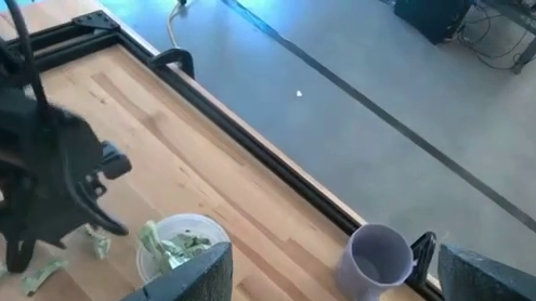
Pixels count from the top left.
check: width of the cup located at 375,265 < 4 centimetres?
no
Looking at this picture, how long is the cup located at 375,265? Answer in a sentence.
From one end to the other, the cup located at 375,265 is roughly 11.8 centimetres.
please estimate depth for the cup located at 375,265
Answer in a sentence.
From where the picture was taken, the cup located at 375,265 is about 51.1 centimetres away.
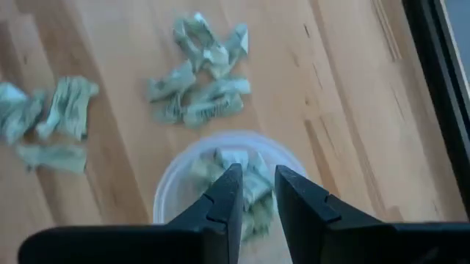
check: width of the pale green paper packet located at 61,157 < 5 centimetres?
yes
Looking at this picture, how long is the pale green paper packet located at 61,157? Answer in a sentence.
From one end to the other, the pale green paper packet located at 61,157 is roughly 6.5 centimetres.
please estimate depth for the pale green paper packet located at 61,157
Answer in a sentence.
From where the picture was taken, the pale green paper packet located at 61,157 is about 23.0 centimetres away.
